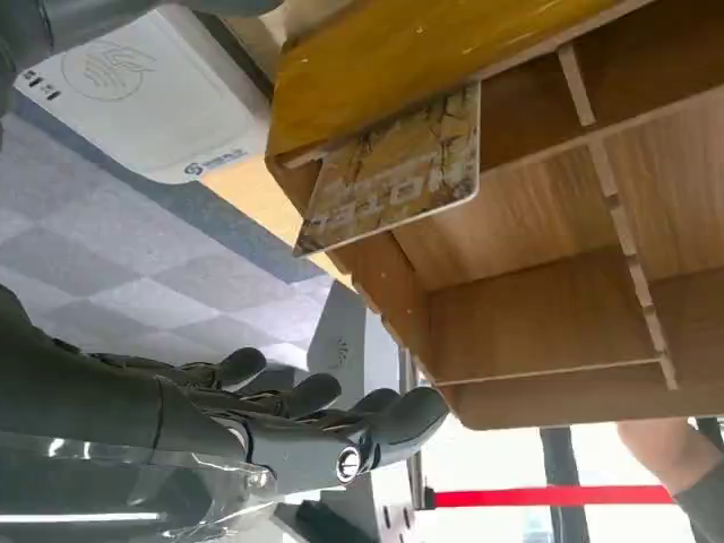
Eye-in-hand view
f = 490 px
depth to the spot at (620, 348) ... 20.7 centimeters.
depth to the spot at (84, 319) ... 240.4 centimeters.
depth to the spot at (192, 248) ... 180.9 centimeters.
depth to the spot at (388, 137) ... 15.2 centimeters.
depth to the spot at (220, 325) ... 248.0 centimeters.
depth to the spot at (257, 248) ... 181.4 centimeters.
